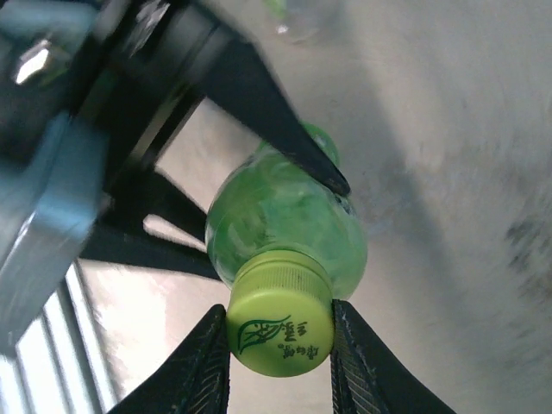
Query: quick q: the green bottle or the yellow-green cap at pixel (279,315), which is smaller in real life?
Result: the yellow-green cap
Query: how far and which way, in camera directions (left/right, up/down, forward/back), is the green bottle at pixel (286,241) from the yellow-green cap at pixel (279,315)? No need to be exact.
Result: right 0 cm / up 2 cm / forward 2 cm
